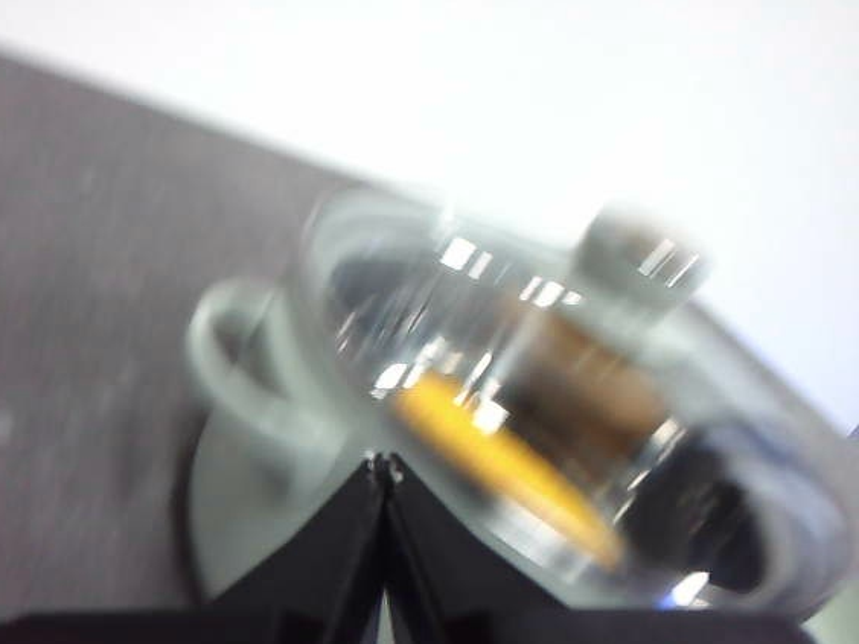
If the robot picked up the handle @ (299,442), it would carry it to the lid @ (600,431) by moving it to the right in the frame.
Pushing the handle @ (299,442) to the lid @ (600,431) moves it, in depth from the camera, farther
